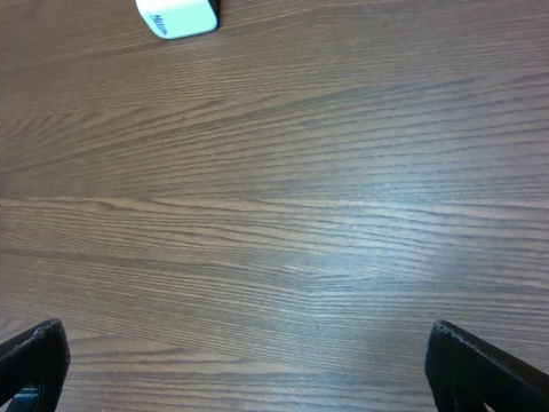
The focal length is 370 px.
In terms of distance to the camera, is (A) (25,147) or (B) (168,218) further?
(A) (25,147)

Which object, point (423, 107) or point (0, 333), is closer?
point (423, 107)

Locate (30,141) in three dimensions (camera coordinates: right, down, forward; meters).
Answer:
(-0.358, -0.095, 0.513)

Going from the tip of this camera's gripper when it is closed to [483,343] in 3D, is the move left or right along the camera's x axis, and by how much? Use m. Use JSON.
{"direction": "right", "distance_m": 0.052}

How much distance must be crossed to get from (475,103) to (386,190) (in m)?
0.114

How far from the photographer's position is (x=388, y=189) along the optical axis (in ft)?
1.204

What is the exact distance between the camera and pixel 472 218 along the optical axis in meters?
0.343

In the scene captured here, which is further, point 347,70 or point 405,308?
point 347,70

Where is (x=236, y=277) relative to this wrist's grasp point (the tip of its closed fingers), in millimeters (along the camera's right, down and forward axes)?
(-33, 41, 297)

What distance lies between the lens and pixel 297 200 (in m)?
0.389

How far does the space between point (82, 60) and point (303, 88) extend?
13.23 inches

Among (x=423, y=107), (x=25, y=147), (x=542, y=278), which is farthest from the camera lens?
(x=25, y=147)

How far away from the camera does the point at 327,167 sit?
387 millimetres

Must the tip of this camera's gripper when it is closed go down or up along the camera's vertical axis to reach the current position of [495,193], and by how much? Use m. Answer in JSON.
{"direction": "up", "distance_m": 0.045}

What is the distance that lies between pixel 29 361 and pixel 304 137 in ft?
1.153

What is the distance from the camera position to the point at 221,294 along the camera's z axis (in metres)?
0.392

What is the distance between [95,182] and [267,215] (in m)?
0.239

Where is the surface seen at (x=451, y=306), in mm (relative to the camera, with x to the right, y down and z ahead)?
(153, 87, 335)

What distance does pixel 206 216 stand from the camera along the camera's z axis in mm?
413

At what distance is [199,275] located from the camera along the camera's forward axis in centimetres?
40.3

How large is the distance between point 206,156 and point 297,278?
174 millimetres

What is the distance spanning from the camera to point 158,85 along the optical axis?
466 millimetres

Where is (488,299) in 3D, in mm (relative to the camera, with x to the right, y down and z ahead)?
(181, 79, 328)

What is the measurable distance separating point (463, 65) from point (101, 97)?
17.19 inches

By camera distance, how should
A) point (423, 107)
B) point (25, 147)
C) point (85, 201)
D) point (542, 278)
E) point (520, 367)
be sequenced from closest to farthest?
point (520, 367), point (542, 278), point (423, 107), point (85, 201), point (25, 147)

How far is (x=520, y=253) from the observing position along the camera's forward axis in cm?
32.8

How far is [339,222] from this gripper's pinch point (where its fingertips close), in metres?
0.288
